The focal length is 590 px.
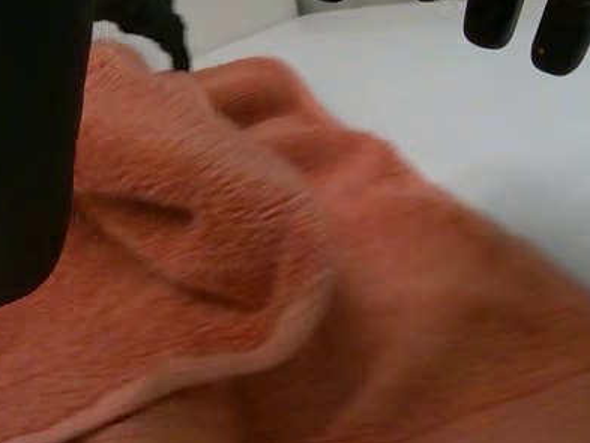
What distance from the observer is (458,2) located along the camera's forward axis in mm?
694

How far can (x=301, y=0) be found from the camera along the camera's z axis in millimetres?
899

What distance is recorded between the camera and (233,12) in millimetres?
824

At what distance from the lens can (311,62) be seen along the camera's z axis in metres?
0.580

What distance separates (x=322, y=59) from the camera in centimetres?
58.3

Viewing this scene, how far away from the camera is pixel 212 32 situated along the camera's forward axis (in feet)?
2.645

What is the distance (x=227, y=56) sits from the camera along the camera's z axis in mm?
736

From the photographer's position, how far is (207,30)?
0.800 metres

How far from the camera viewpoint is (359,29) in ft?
2.230
